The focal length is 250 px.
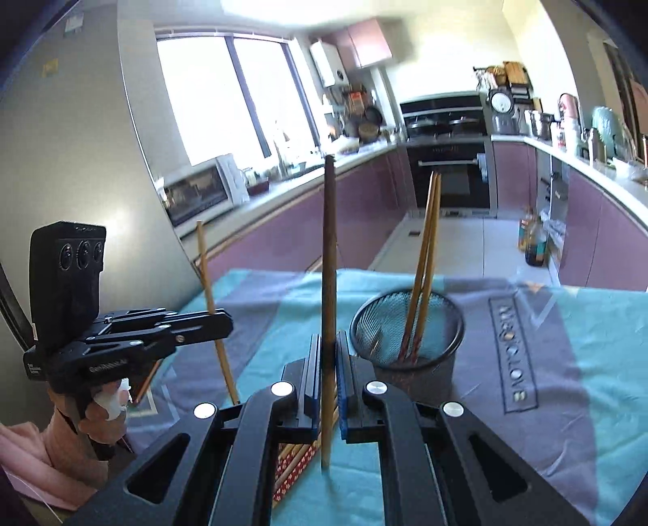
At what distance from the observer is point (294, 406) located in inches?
3.11

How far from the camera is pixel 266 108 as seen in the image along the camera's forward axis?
173.3 centimetres

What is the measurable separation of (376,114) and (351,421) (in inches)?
124.25

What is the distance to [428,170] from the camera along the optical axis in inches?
84.48

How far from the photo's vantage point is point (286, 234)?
1.026 m

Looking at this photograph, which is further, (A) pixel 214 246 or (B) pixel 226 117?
(B) pixel 226 117

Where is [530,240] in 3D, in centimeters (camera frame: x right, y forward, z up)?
(146.8, 131.5, 28.7)

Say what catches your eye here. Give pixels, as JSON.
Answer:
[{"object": "black wire-mesh cylindrical holder", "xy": [425, 381]}]

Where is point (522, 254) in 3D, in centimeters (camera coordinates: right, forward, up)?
(153.2, 148.1, 20.2)

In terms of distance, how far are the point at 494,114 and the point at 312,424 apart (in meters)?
2.870

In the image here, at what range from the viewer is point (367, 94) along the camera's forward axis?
2.336m

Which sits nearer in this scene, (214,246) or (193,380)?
(193,380)

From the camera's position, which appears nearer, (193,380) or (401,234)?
(193,380)

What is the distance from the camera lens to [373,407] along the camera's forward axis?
7.7 cm

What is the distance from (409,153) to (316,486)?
2.591m

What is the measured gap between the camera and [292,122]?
2.029 m

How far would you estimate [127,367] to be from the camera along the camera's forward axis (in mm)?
92

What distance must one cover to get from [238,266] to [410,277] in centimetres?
63.3
